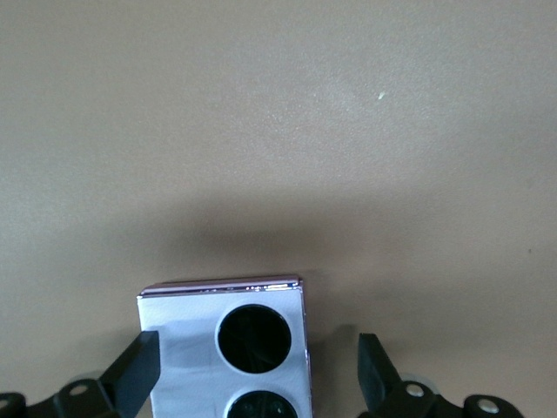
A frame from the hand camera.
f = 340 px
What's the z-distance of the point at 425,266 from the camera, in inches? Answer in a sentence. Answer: The z-distance from the camera to the point at 425,266 is 6.1 inches.
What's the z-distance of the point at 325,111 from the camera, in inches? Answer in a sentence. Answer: The z-distance from the camera to the point at 325,111 is 5.9 inches.
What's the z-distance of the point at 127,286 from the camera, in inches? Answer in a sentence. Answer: The z-distance from the camera to the point at 127,286 is 6.5 inches.
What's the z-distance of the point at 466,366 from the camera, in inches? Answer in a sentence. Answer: The z-distance from the camera to the point at 466,366 is 6.3 inches.
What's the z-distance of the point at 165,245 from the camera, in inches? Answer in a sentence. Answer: The z-distance from the camera to the point at 165,245 is 6.4 inches.
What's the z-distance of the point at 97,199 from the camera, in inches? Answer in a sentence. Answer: The z-distance from the camera to the point at 97,199 is 6.3 inches.
